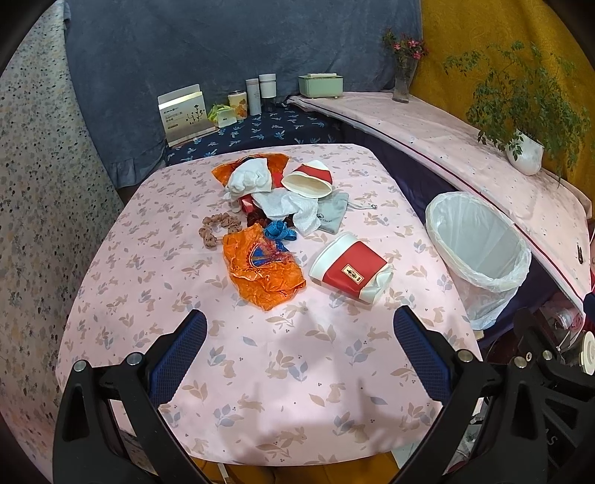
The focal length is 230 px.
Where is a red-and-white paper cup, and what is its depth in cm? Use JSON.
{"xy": [346, 264], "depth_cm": 28.2}
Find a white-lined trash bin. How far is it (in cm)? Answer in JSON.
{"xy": [486, 256], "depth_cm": 41.4}
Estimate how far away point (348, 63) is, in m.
0.95
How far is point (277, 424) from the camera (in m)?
0.18
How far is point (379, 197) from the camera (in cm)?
42.5
